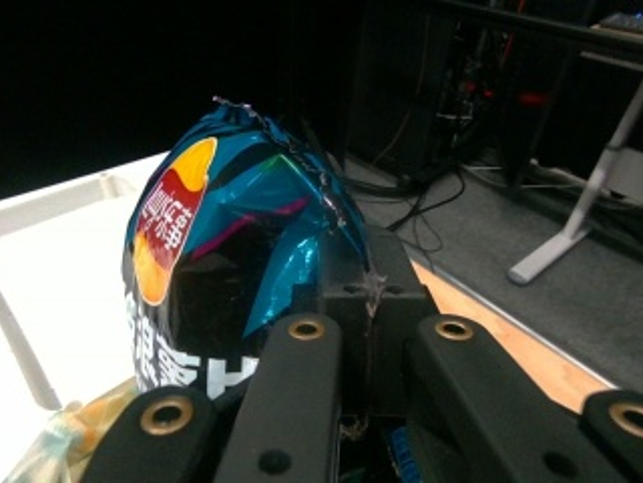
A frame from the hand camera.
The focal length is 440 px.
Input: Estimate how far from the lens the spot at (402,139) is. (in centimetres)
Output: 167.0
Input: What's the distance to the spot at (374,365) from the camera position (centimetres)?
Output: 8.2
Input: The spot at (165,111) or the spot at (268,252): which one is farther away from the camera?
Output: spot at (165,111)
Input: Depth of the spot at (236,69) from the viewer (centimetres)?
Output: 146.9
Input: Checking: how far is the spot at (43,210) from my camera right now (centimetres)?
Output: 54.0
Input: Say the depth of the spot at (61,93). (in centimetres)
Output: 110.8
